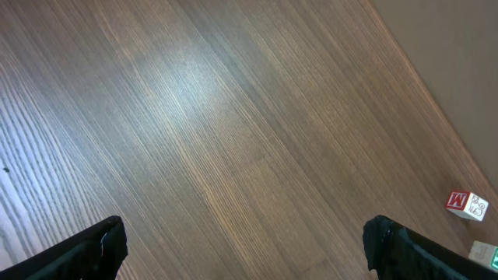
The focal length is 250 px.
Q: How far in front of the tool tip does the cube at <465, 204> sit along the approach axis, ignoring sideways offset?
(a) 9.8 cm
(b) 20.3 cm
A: b
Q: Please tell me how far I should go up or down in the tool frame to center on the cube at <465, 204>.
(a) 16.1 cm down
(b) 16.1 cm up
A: a
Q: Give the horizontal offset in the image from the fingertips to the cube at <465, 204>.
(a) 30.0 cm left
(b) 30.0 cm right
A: b
